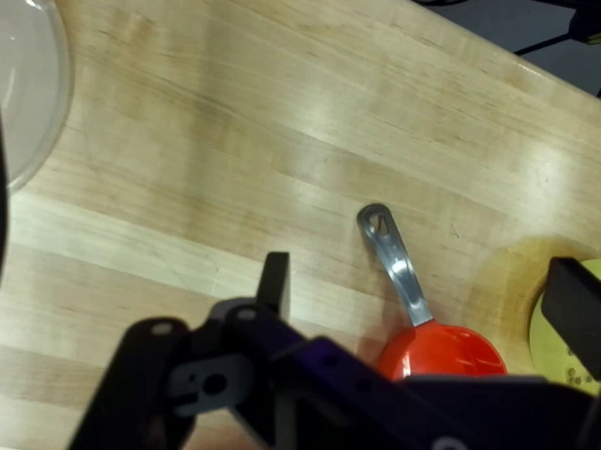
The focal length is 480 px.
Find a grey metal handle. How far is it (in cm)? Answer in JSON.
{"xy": [374, 218], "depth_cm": 29.6}
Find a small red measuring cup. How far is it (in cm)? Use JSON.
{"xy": [432, 349], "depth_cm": 28.4}
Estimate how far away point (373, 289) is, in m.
0.299
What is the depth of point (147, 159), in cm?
25.5
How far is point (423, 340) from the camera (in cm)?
27.6
